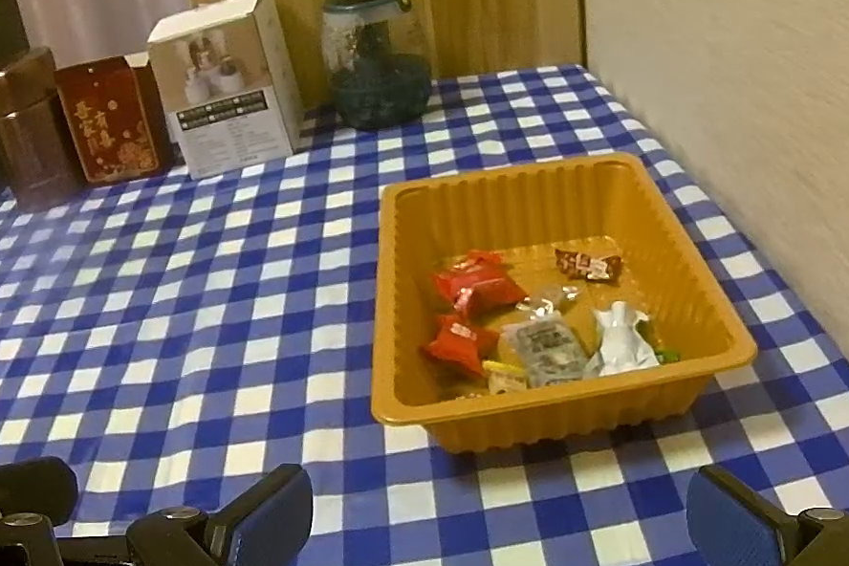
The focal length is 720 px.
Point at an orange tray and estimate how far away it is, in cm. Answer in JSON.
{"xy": [578, 198], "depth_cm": 59.1}
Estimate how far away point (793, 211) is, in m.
0.506
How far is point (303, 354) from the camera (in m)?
0.521
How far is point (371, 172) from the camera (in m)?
0.747
